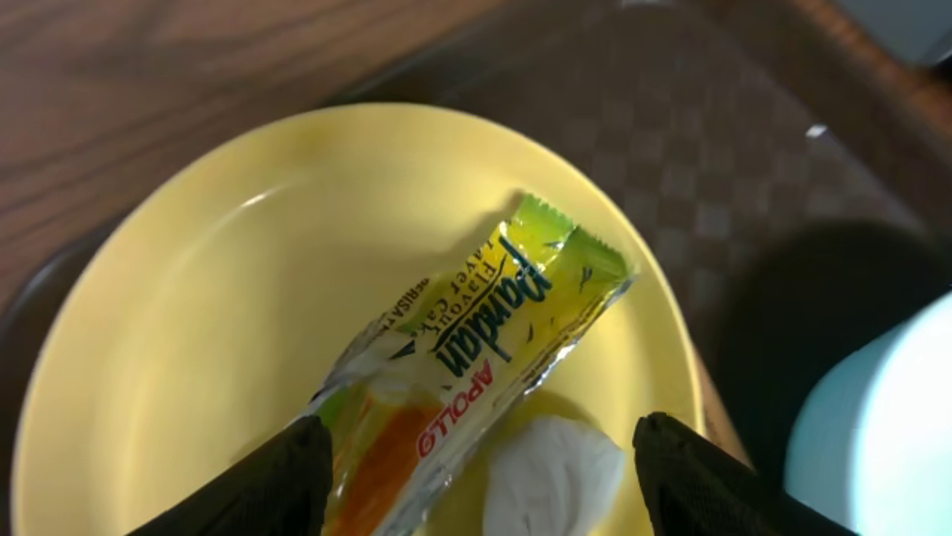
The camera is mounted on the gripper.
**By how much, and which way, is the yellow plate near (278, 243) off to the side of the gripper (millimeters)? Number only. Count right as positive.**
-67

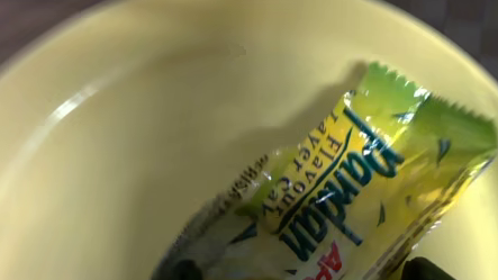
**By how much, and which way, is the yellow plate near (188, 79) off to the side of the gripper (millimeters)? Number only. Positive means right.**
-36

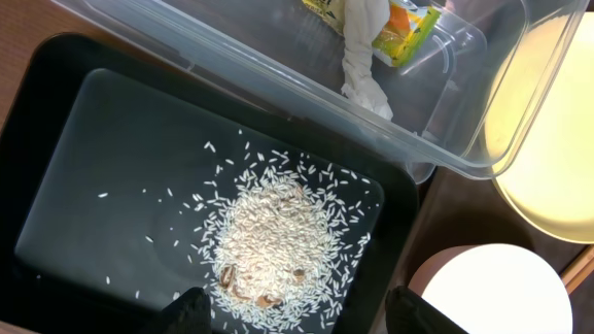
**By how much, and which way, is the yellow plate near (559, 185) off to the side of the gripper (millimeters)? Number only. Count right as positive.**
227

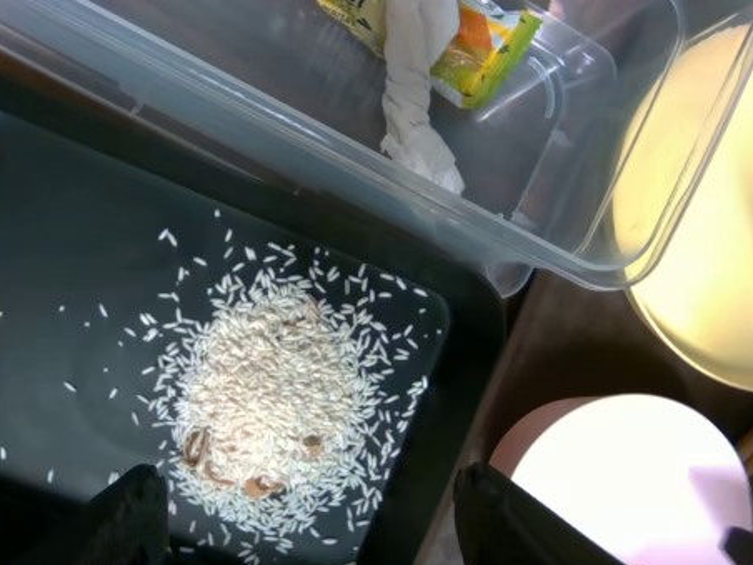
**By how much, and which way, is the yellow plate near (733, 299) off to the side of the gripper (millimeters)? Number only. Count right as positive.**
227

